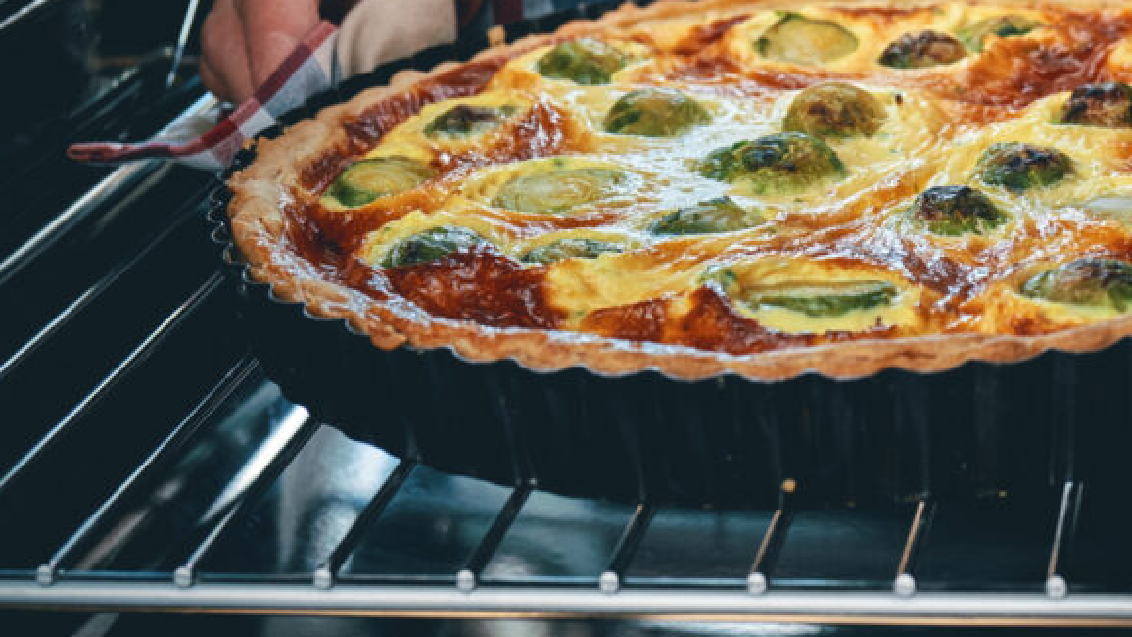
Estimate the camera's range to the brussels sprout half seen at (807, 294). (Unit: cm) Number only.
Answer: 50.5
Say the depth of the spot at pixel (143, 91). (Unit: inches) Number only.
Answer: 23.6
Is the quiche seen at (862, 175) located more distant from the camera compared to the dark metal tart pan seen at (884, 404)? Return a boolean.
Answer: true
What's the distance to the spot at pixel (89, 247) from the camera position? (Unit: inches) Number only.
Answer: 21.2
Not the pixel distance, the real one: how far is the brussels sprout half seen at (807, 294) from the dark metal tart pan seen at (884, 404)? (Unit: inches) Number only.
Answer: 2.2
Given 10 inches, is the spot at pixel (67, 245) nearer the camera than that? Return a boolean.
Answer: false
